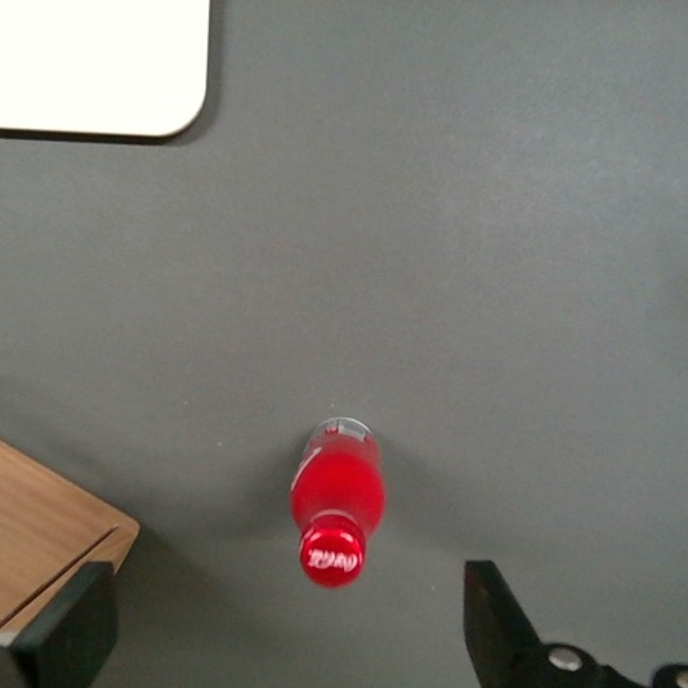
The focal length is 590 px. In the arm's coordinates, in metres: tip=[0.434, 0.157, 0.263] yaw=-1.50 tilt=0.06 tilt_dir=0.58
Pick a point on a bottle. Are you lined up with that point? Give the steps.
Bottle: pixel (338, 487)
Spot straight below the gripper: (319, 412)
Gap right in the picture ≈ 0.013 m
Gap up in the picture ≈ -0.014 m
Picture right, in the arm's axes = (cos(yaw), sin(yaw)) = (cos(-1.50), sin(-1.50)) = (0.071, -0.997)
Picture up, in the arm's axes = (-sin(yaw), cos(yaw)) = (0.997, 0.071)
Move = gap right × picture right + gap up × picture up = 0.013 × (0.071, -0.997) + (-0.014) × (0.997, 0.071) = (-0.013, -0.014) m
Goal = tip + move = (0.434, 0.157) + (-0.013, -0.014) = (0.421, 0.143) m
Length of the move = √((-0.013)² + (-0.014)²) = 0.019 m
Lined up (within 0.02 m)? 0.019 < 0.02, so yes
